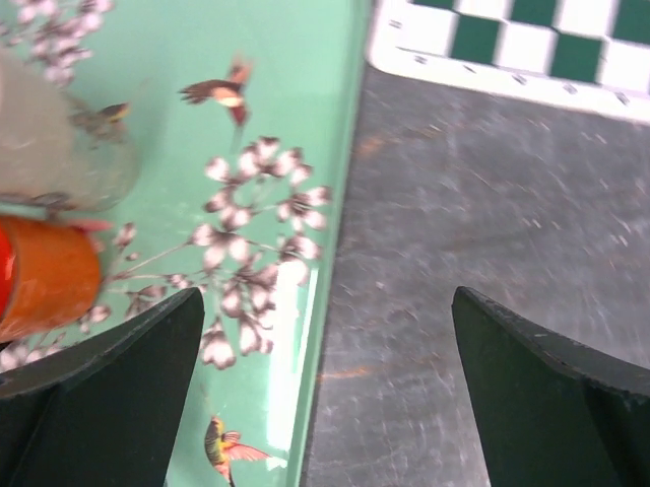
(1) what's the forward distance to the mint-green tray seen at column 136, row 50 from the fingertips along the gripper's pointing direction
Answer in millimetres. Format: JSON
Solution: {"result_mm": 267}
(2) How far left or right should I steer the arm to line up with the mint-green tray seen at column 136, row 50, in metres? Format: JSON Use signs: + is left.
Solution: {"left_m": 0.16}
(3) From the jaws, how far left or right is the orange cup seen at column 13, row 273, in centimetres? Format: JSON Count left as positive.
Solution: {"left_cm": 19}
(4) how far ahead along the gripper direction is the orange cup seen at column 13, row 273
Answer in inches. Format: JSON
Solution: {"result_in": 3}
